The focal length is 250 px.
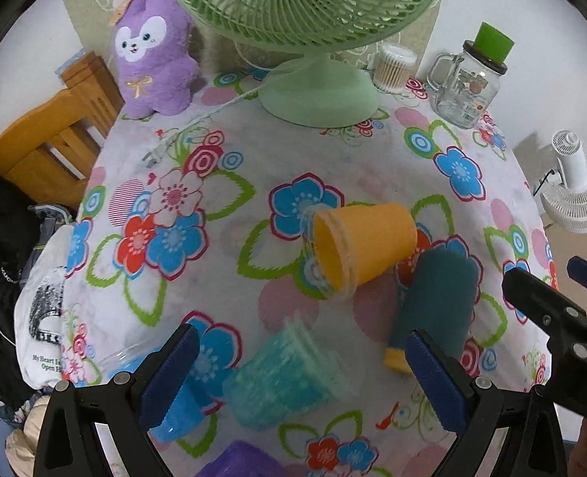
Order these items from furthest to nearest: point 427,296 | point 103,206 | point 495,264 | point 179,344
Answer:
point 103,206
point 495,264
point 427,296
point 179,344

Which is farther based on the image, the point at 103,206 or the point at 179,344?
the point at 103,206

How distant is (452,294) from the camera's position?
0.162m

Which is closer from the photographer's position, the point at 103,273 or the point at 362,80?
the point at 103,273

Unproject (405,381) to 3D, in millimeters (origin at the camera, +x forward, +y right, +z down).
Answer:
(183, 103, 131)

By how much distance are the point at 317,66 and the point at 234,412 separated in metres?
0.376

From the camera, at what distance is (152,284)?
0.722 ft

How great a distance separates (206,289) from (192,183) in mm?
125

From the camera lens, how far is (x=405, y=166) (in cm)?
26.9

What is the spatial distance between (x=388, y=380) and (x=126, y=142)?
0.458 meters

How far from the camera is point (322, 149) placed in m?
0.277

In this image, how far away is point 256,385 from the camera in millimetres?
137

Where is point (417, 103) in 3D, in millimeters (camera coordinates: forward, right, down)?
(322, 199, -224)

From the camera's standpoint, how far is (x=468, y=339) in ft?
0.632

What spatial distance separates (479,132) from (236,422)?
53.2cm

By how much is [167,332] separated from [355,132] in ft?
1.027

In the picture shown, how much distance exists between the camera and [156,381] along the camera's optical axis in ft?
0.220

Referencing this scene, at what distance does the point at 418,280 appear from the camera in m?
0.183

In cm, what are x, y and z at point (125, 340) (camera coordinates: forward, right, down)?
(19.7, -17.7, 10.2)

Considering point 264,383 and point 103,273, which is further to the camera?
point 103,273

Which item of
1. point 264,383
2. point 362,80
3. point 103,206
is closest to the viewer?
point 264,383

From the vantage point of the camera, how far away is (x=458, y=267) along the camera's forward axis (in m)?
0.170

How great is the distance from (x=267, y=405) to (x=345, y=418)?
0.091m
